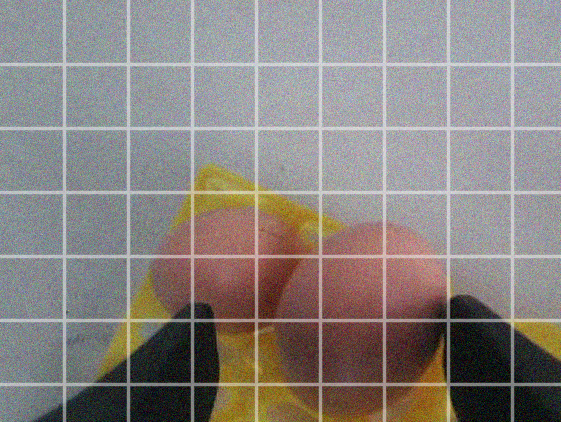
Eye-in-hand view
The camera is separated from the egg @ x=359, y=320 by 11 centimeters.
